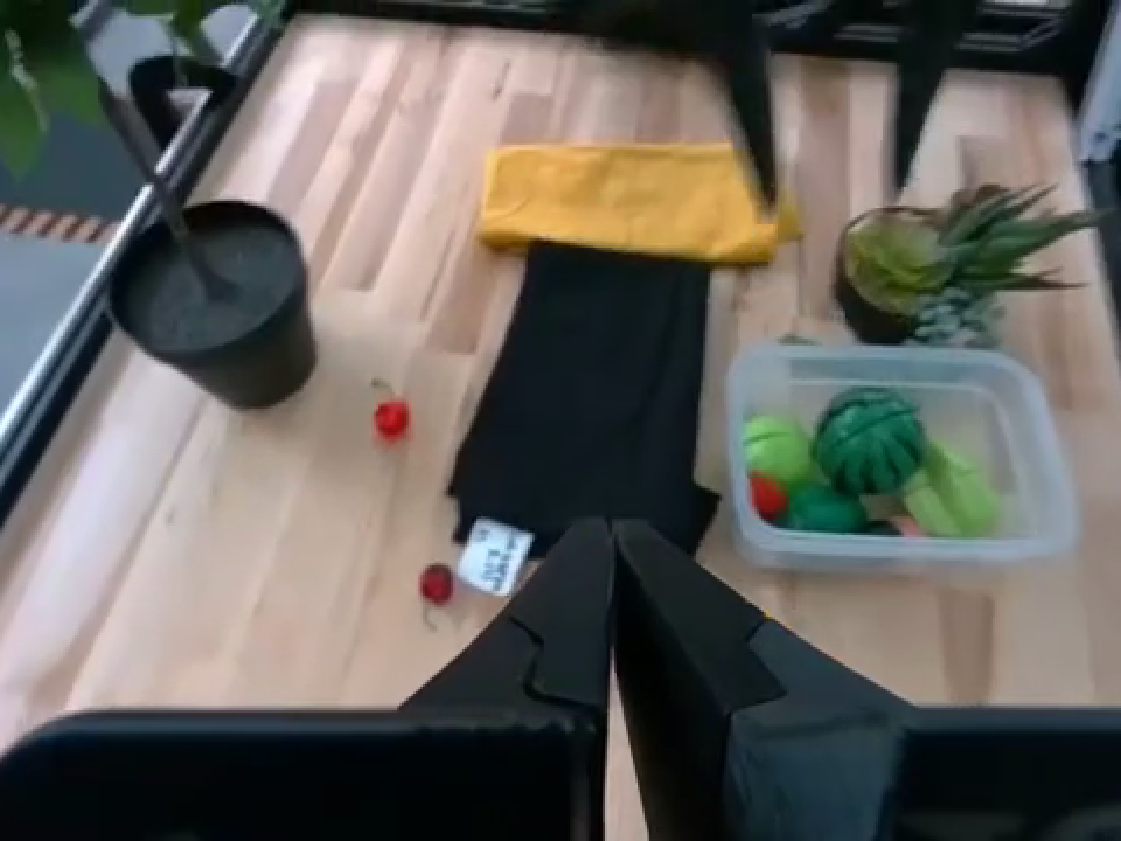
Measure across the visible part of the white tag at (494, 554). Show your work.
Real size ≈ 4.4 cm
Endpoints: (481, 592), (506, 524)
Apparent size = √((506 - 481)² + (592 - 524)²) = 72 px
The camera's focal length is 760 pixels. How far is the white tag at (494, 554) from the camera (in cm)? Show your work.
Distance = focal length × real size / apparent size = 760 × 4.4 / 72 = 46.4 cm
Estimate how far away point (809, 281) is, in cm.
56.9
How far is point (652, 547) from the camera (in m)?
0.10
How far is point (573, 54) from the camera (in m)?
0.71
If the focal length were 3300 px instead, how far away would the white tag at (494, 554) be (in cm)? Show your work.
Distance = focal length × real size / apparent size = 3300 × 4.4 / 72 = 201.7 cm
